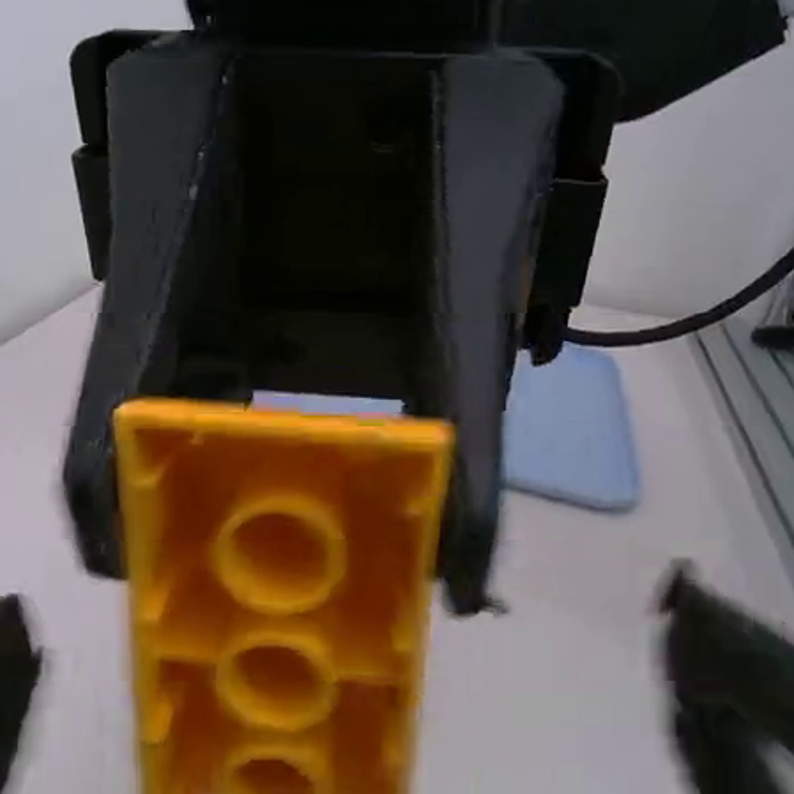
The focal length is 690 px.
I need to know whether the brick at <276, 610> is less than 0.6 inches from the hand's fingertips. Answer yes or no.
no
